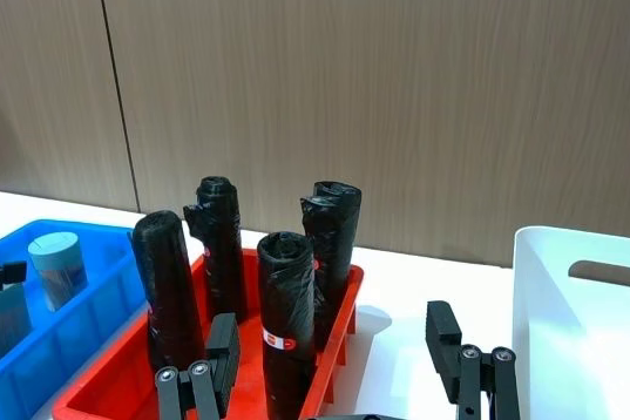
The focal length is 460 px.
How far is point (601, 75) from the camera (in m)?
0.49
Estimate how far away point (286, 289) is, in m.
0.32
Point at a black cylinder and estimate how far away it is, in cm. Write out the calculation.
Pixel: (285, 252)
Edge pixels: (263, 329), (313, 327)
Apparent size = sqrt((313 - 263)^2 + (329 - 327)^2) = 50 px
Actual size: about 3.7 cm
Depth = focal length * actual size / apparent size = 460 * 3.7 / 50 = 34.0 cm
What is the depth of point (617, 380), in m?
0.42
